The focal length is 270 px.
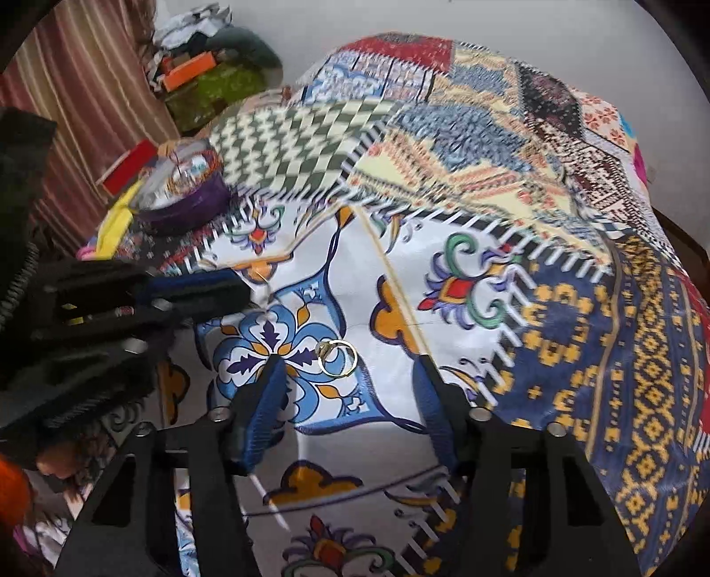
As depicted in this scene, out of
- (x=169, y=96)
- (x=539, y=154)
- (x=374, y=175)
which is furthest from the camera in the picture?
(x=169, y=96)

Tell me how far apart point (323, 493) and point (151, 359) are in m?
0.084

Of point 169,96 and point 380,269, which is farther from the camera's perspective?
point 169,96

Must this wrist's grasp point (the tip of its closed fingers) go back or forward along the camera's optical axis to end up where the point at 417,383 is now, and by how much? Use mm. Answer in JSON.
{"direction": "back", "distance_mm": 24}

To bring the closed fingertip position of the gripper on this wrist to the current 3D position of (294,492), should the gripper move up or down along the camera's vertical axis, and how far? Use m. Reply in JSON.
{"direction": "down", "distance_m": 0.047}

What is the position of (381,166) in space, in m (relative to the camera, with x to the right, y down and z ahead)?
(0.022, -0.079, 0.157)

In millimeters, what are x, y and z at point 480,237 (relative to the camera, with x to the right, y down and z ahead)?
(65, -27, 120)

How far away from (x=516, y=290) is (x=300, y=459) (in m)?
0.125

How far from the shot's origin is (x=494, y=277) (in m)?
0.119

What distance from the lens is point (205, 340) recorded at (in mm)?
132

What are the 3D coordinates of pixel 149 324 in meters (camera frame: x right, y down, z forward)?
(-0.070, 0.011, 0.079)

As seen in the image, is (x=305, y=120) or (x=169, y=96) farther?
(x=169, y=96)

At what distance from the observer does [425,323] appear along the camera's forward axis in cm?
12.5

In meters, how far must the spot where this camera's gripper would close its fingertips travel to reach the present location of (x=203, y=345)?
0.077

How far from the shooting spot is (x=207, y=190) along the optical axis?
180 mm

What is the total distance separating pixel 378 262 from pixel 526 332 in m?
0.080

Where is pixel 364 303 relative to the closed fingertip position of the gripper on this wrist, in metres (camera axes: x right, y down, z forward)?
(0.008, -0.032, 0.002)

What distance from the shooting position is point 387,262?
0.128 meters

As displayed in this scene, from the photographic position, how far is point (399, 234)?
129 mm

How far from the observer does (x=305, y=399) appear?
0.381ft

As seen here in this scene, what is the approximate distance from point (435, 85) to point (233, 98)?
1.253m

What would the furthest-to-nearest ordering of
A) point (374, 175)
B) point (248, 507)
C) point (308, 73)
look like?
point (308, 73)
point (374, 175)
point (248, 507)

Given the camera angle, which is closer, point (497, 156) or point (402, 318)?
point (402, 318)

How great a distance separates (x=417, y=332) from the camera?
0.125 m

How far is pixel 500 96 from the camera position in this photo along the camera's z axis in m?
0.327

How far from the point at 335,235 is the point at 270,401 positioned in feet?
0.301

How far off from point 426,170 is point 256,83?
164.0 centimetres
